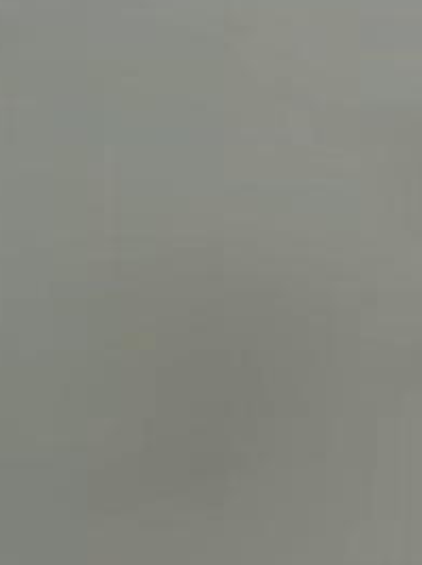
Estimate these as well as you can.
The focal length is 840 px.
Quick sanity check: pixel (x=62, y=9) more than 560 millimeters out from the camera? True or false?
False.
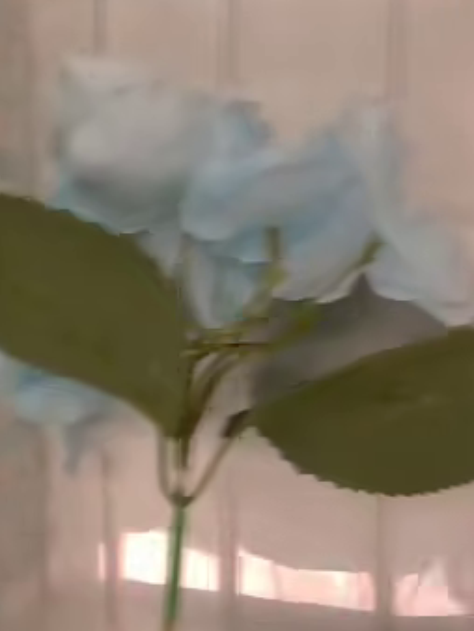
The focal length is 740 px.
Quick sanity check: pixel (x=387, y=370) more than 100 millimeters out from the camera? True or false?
True.
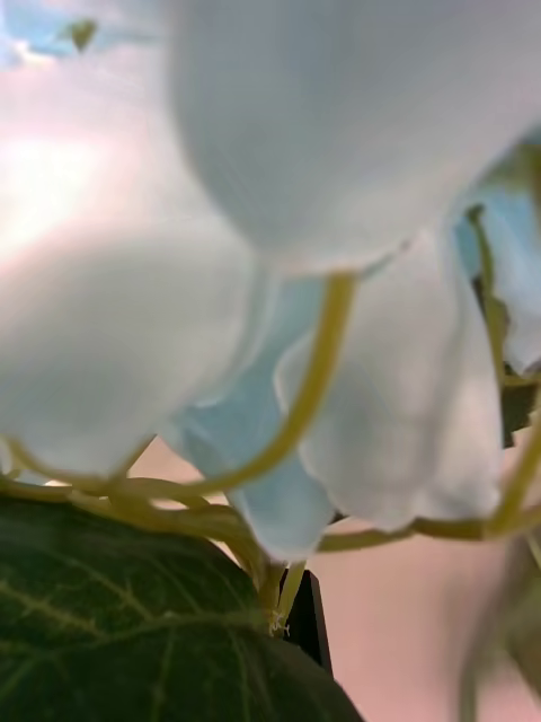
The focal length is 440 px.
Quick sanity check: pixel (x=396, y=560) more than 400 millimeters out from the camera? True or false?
False.
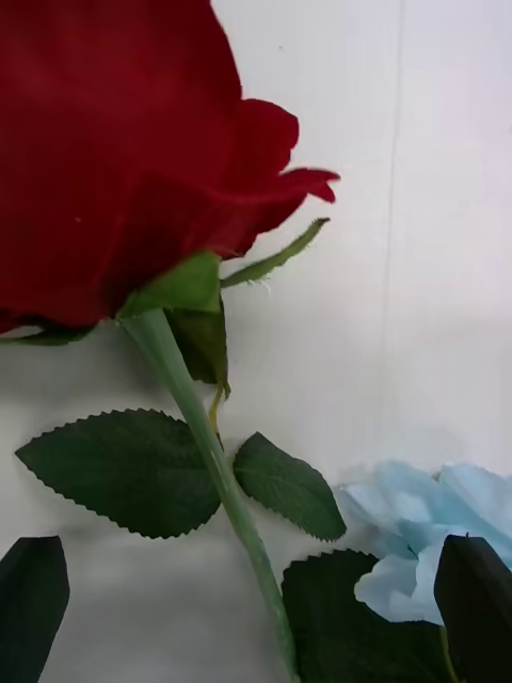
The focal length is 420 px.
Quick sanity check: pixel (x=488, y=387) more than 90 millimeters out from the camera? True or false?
True.
